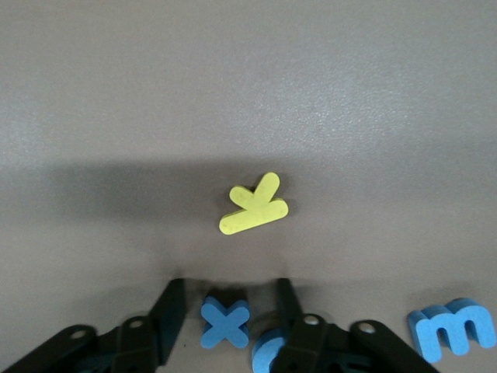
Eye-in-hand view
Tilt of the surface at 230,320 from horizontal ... 0 deg
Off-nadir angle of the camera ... 6 deg
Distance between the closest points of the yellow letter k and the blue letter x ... 34 mm
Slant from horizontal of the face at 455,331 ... 1 deg
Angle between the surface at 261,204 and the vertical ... 88 deg
